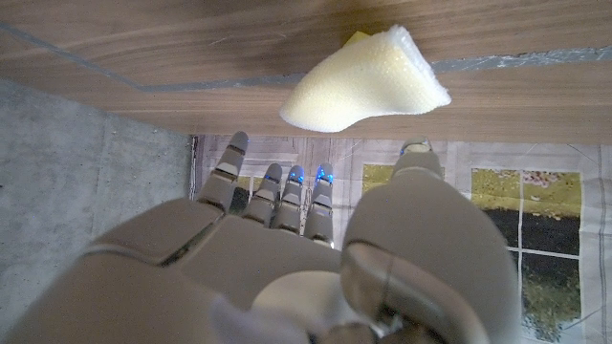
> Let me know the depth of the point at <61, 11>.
16.1 centimetres
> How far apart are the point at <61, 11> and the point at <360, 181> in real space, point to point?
43.9 centimetres
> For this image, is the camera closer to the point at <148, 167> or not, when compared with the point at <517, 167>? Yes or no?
no
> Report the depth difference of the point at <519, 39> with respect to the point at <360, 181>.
-31.5 centimetres
